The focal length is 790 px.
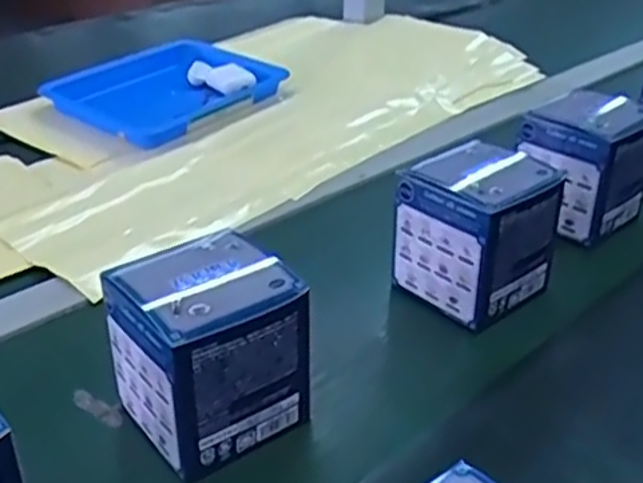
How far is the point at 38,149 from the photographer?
0.754 metres

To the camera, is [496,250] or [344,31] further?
[344,31]

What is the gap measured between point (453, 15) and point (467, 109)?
443mm

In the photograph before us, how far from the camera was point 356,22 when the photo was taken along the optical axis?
1072mm

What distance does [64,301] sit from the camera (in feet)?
1.815

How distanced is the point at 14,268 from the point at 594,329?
422mm

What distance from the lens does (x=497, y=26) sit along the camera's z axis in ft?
4.161

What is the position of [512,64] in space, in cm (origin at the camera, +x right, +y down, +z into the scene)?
(24.4, -22.5, 100.9)

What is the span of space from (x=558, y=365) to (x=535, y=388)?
33 mm

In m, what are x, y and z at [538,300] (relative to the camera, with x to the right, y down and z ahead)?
(0.154, 0.042, 0.563)

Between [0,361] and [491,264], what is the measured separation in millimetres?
324

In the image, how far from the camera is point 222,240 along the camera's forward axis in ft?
1.449

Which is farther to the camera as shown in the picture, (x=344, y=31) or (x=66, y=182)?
(x=344, y=31)

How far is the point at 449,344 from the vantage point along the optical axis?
1.706 feet

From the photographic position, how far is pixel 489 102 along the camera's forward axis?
0.875m

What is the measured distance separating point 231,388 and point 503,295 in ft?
0.692

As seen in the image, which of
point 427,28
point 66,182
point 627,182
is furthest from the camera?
point 427,28

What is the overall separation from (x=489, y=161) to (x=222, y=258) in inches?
8.10

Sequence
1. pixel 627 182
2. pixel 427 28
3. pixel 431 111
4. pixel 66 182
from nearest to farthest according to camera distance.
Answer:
pixel 627 182
pixel 66 182
pixel 431 111
pixel 427 28

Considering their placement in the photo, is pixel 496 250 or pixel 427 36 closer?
pixel 496 250

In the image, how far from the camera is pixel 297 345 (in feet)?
1.371

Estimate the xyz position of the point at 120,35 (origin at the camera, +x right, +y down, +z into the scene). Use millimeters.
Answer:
(-295, -303, 1165)

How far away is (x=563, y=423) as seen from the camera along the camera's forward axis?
1.518 feet
